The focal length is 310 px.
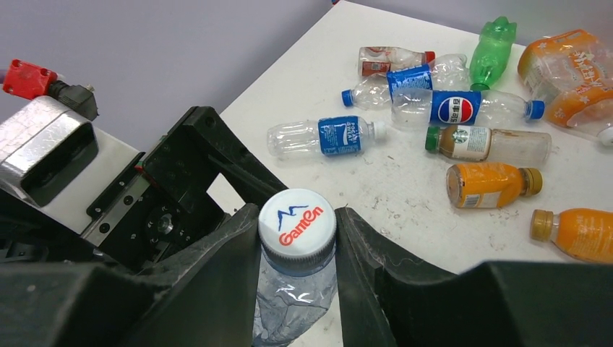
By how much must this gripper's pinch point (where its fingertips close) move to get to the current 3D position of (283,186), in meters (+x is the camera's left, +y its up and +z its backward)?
(0.012, 0.009, -0.075)

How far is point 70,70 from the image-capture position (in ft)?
1.678

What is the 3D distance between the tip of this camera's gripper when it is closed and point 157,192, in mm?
105

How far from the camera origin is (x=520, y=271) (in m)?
0.033

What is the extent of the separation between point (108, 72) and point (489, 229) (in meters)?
0.678

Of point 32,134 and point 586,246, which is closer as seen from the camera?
point 32,134

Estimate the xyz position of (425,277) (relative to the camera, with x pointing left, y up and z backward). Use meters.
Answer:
(-0.025, -0.022, -0.065)

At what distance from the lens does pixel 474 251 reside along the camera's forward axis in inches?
17.37

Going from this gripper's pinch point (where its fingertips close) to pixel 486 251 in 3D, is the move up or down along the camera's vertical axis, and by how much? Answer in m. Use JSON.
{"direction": "down", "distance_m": 0.092}

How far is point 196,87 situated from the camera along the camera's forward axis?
0.702 metres

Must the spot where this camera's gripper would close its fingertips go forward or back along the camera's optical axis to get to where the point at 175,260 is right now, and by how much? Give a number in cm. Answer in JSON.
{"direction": "back", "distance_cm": 6.8}

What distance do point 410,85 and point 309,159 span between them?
23.1cm

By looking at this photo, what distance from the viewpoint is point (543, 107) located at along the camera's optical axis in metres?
0.491

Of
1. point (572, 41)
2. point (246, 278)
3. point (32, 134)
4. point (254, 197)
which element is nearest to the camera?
point (246, 278)

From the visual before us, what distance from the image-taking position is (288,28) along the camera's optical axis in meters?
0.816

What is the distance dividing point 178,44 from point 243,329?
0.652 meters

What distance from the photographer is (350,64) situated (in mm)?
702

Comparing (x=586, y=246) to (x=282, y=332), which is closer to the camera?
(x=282, y=332)

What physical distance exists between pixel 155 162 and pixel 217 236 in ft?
0.376

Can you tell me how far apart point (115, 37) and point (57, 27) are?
8.1 centimetres

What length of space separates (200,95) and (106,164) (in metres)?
0.585

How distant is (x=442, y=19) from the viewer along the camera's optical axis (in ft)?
2.260

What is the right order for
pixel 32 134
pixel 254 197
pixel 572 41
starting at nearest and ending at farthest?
pixel 32 134, pixel 254 197, pixel 572 41

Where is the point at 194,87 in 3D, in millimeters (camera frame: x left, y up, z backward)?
(244, 190, -698)

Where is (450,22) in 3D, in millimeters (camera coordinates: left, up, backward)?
(-321, 330, -682)

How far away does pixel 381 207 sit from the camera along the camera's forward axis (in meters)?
0.511

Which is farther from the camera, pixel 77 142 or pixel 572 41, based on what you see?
pixel 572 41
